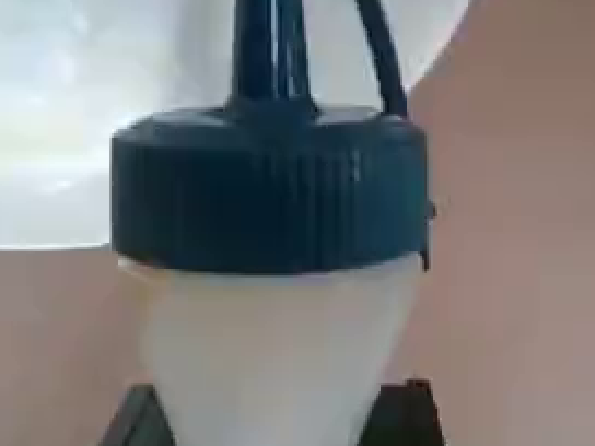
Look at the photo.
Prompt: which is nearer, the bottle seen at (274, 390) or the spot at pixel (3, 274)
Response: bottle seen at (274, 390)

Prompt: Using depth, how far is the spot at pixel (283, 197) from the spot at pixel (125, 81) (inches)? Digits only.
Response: 4.7

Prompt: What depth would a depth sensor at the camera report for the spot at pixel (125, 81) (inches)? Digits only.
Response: 8.4

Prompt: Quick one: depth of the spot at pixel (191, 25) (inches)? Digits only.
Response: 8.0

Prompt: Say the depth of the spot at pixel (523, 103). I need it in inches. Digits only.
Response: 10.3

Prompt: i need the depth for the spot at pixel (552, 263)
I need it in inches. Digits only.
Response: 13.7

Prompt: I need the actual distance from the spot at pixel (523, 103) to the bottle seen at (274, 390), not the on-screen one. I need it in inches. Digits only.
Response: 7.0

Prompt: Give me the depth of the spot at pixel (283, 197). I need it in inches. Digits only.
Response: 4.1

